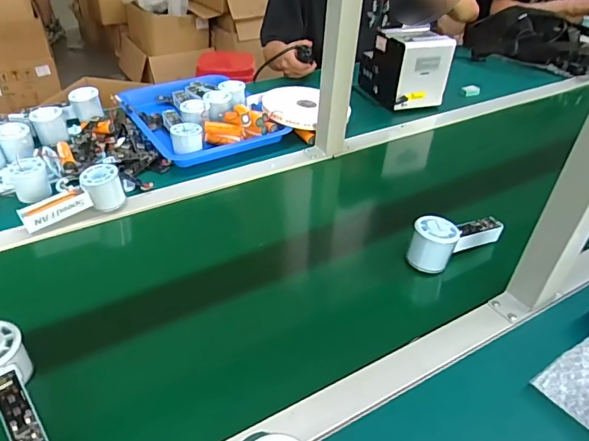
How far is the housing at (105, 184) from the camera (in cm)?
71.6
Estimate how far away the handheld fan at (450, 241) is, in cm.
63.8
